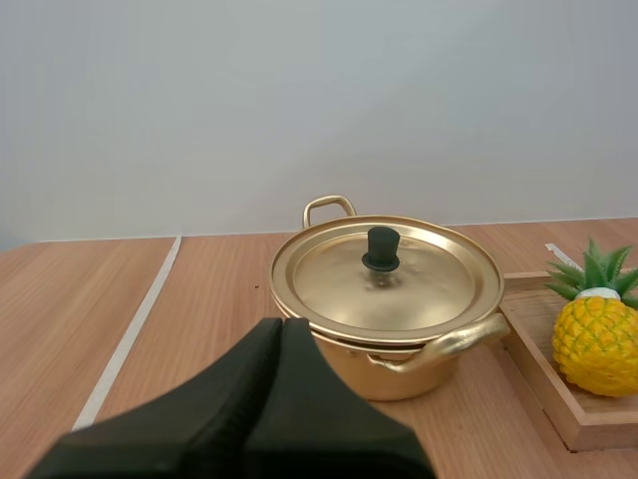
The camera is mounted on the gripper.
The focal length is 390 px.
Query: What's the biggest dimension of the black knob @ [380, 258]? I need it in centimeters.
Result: 3.2 centimeters
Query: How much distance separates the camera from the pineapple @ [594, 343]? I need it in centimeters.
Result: 24.3 centimeters
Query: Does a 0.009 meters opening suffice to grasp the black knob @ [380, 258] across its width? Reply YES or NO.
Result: NO
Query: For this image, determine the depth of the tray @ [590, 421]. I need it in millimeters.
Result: 232 millimeters
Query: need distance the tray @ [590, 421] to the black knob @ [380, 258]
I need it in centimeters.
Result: 16.1 centimeters
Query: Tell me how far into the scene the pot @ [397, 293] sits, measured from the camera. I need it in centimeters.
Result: 26.2 centimeters
